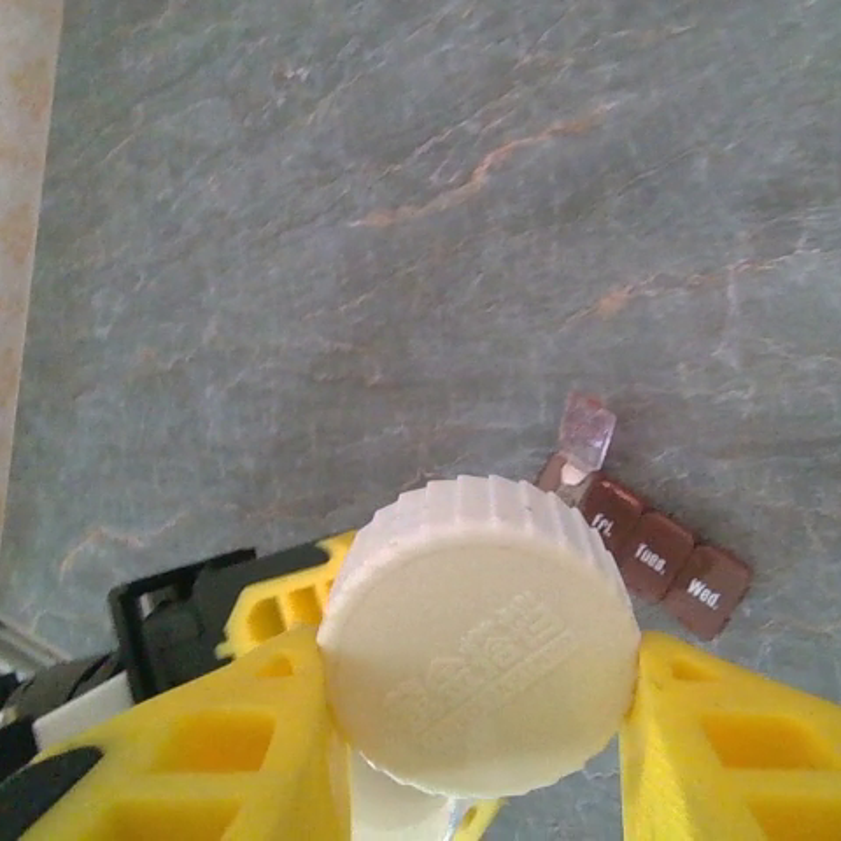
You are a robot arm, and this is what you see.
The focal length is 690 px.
| object width the white ribbed cap located at x=477, y=638 | 3.7 cm |
